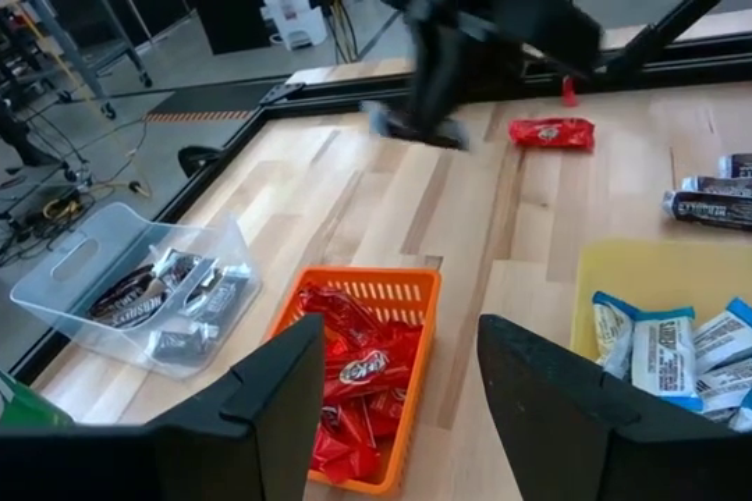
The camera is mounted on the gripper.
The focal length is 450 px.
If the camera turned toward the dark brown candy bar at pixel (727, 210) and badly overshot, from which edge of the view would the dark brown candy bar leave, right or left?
Left.
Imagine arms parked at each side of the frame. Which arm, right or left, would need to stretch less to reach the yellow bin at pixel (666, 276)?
Right.
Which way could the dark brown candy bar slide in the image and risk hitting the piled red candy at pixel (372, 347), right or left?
Left.
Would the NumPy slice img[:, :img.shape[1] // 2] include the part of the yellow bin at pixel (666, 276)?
No.
